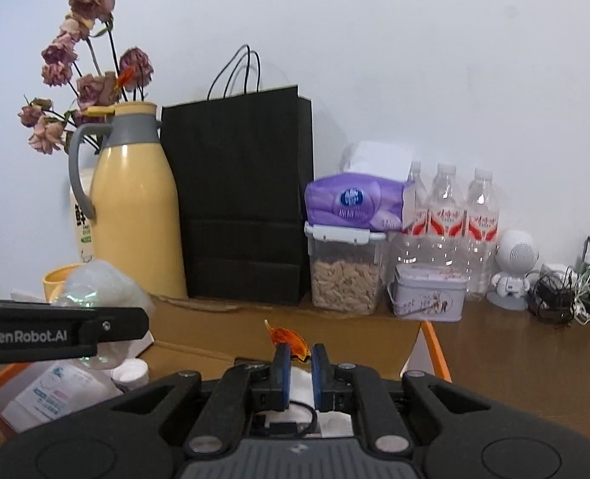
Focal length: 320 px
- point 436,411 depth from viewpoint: 6 centimetres.
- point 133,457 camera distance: 4 centimetres.
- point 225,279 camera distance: 50 centimetres.
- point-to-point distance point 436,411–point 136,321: 15 centimetres.
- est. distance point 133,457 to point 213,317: 28 centimetres.
